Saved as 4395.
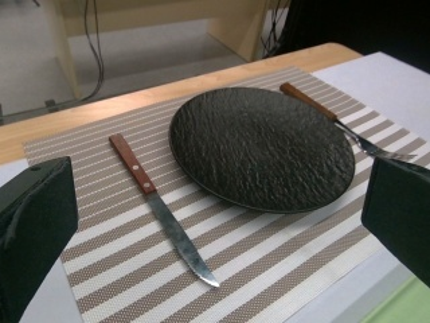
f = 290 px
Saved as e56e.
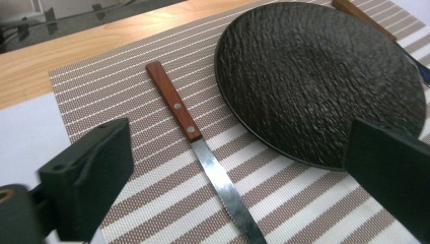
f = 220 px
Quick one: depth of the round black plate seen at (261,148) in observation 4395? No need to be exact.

35 centimeters

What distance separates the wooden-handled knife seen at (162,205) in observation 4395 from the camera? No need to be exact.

28 centimeters

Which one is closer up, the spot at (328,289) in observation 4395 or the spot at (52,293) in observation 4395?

the spot at (52,293) in observation 4395

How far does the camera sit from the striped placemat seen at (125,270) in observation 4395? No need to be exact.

23 centimeters

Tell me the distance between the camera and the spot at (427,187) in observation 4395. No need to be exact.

8 centimeters

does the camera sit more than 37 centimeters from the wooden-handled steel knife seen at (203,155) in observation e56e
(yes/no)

no

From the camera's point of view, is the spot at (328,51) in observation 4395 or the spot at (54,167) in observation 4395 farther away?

the spot at (328,51) in observation 4395

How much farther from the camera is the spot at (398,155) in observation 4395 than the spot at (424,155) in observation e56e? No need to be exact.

32 centimeters

